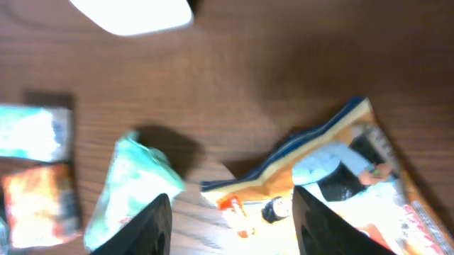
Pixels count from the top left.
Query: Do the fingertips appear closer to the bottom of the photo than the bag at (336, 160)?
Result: Yes.
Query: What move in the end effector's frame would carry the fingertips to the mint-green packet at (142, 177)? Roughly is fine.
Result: 6cm left, 3cm down and 7cm forward.
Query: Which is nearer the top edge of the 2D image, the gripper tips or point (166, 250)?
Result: The gripper tips.
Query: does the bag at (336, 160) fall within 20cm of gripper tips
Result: Yes.
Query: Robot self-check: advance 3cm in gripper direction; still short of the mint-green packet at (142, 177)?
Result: Yes.
